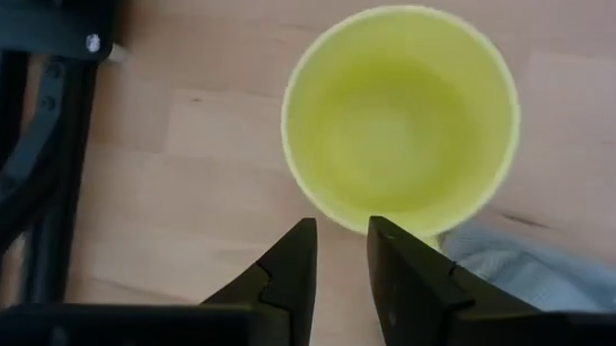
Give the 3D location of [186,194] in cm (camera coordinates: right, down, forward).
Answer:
(-7.6, 1.3, 22.7)

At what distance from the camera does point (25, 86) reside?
9.16 inches

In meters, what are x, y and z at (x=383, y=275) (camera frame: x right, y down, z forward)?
(0.015, 0.021, 0.074)

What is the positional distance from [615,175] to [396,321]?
0.673 ft

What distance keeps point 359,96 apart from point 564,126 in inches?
4.52

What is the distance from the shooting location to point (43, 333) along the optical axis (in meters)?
0.035

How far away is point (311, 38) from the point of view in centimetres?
21.6

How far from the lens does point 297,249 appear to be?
8.0 centimetres

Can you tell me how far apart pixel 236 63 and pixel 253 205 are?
8.8 centimetres

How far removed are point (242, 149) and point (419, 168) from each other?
10.5cm

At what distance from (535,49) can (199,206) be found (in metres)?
0.216

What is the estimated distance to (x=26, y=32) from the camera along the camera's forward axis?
0.212 m

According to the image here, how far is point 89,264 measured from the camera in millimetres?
236

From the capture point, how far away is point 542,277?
179 millimetres

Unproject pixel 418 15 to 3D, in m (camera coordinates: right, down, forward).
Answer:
(0.039, -0.057, 0.130)

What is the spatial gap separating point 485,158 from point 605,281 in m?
0.120

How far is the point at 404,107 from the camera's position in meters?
0.207

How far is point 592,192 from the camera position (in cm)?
20.4
